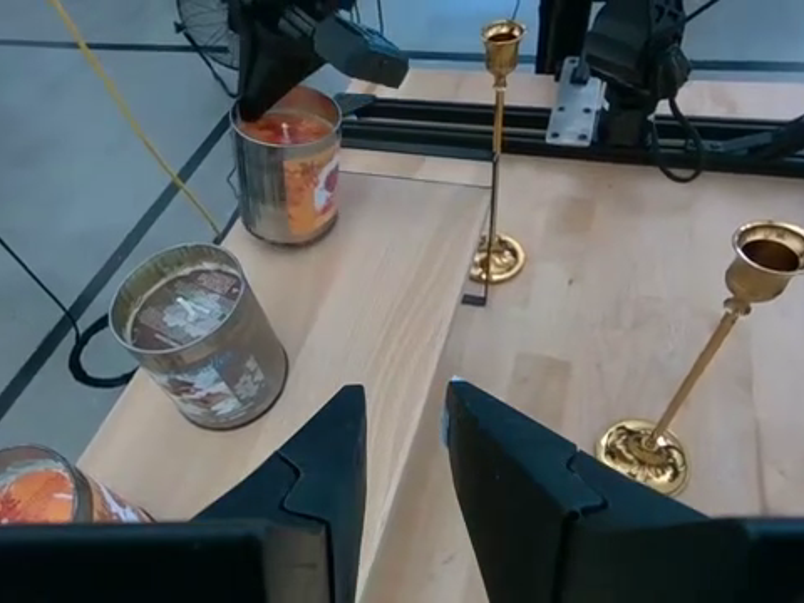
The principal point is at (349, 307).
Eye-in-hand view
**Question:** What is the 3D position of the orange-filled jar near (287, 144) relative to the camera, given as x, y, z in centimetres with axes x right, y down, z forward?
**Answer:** -4.1, -10.5, 35.2

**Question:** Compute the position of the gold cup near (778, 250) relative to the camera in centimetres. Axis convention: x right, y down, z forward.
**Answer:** 19.6, -2.6, 24.6

